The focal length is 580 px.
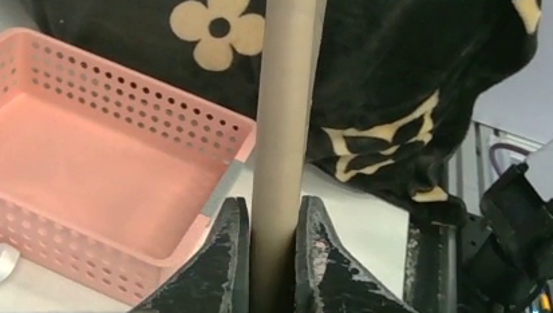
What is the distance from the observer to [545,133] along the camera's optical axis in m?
0.835

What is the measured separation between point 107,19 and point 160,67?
0.243 feet

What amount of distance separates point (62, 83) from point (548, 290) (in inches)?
22.76

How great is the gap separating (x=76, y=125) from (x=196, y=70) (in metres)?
0.150

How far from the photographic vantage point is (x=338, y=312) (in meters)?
0.080

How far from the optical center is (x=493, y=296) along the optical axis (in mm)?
579

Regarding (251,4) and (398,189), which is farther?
(398,189)

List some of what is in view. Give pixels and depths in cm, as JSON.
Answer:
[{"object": "tan bar", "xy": [291, 79], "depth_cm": 11.4}]

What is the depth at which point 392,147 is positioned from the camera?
62.1 centimetres

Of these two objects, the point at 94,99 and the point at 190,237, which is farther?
the point at 94,99

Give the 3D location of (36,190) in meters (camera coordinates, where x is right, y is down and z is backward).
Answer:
(-0.233, 0.033, -0.566)

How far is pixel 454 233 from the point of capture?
65.2 centimetres

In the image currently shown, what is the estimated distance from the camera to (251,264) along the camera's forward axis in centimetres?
10.0

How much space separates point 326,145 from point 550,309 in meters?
0.292

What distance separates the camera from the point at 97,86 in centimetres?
62.8

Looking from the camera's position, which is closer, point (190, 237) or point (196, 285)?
point (196, 285)

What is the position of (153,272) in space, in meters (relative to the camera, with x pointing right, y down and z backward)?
(-0.097, 0.090, -0.458)

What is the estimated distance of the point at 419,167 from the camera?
662mm
